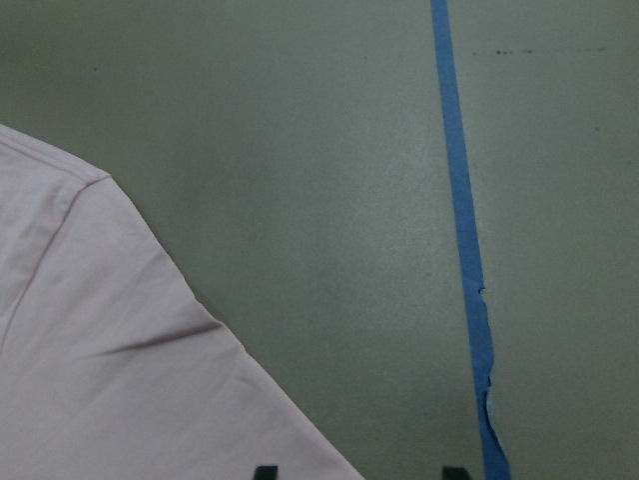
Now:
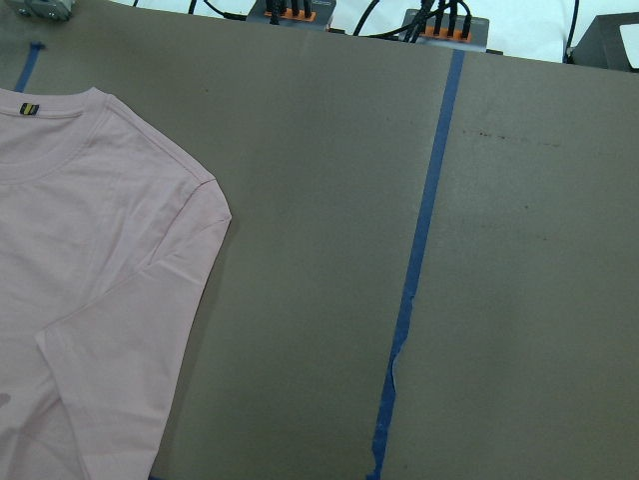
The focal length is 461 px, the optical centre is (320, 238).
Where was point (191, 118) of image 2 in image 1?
[65, 99]
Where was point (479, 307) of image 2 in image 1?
[589, 284]
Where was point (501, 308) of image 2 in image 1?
[622, 278]
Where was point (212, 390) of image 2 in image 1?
out of view
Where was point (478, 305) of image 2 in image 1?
[586, 281]
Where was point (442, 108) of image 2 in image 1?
[435, 31]
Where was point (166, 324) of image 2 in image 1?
[47, 439]
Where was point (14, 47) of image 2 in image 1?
out of view
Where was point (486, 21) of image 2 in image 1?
out of view
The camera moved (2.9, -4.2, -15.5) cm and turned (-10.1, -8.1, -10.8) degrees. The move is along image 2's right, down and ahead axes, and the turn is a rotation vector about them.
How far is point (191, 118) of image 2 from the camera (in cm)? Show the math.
In image 1: (65, 99)
Lens distortion: small
Corrected for the turn = (65, 99) rotated by (10.1, 8.1, 10.8) degrees = (166, -25)
Shift in y = -25 - 118 = -143 px
Pixels from centre = -25 - 238 = -263 px
Depth = (focal length · move down - pixels from centre · move ahead) / shift = (461 · (-4.2) - (-263) · (-15.5)) / (-143) = (-1936.2 - 4076.5) / (-143) = -6012.7 / (-143) = 42.0 cm
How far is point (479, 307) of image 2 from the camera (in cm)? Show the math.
In image 1: (589, 284)
Lens distortion: small
Corrected for the turn = (589, 284) rotated by (10.1, 8.1, 10.8) degrees = (673, 264)
Shift in x = 673 - 479 = 194 px
Pixels from centre = 673 - 320 = 353 px
Depth = (focal length · move right - pixels from centre · move ahead) / shift = (461 · 2.9 - 353 · (-15.5)) / 194 = (1336.9 - (-5471.5)) / 194 = 6808.4 / 194 = 35.1 cm
